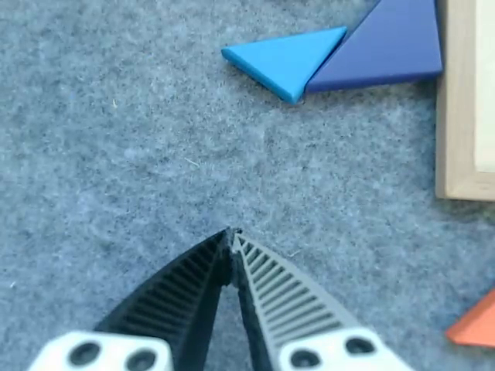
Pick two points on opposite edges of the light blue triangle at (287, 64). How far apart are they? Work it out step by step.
Actual size ~ 2.4 cm
Edges: (283, 37), (294, 102)
Apparent size = sqrt((294 - 283)**2 + (102 - 37)**2) = 66 px
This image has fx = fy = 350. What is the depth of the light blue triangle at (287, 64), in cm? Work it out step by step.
Depth = focal length * actual size / apparent size = 350 * 2.4 / 66 = 12.7 cm
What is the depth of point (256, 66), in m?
0.13
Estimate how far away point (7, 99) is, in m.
0.15
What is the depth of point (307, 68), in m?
0.12
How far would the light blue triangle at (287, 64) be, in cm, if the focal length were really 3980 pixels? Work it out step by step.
Depth = focal length * actual size / apparent size = 3980 * 2.4 / 66 = 144.7 cm
